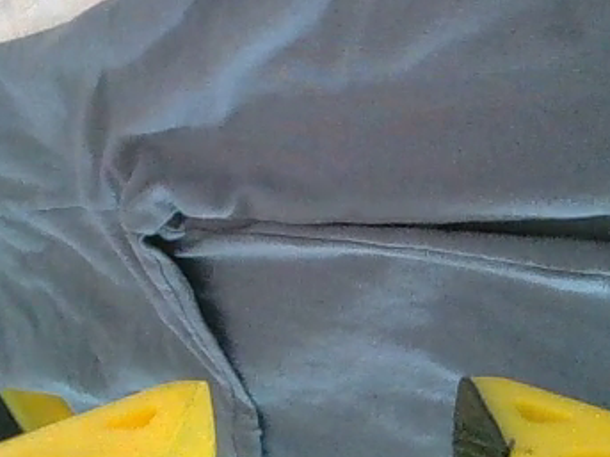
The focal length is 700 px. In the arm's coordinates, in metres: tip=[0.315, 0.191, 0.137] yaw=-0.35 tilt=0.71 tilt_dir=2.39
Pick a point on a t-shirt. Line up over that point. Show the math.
T-shirt: pixel (527, 114)
Spot straight below the gripper: (602, 215)
Error right in the picture ~ -0.022 m
Error up in the picture ~ 0.024 m
Picture right, in the arm's axes = (cos(yaw), sin(yaw)) = (cos(-0.35), sin(-0.35)) = (0.939, -0.343)
Picture up, in the arm's axes = (-sin(yaw), cos(yaw)) = (0.343, 0.939)
Move = error right * picture right + error up * picture up = -0.022 * (0.939, -0.343) + 0.024 * (0.343, 0.939) = (-0.012, 0.030) m
Target = tip + move = (0.315, 0.191) + (-0.012, 0.030) = (0.303, 0.221) m
Distance to move = sqrt((-0.012)**2 + 0.030**2) = 0.032 m
Lined up before moving (within 0.02 m)? 0.032 >= 0.02, so no
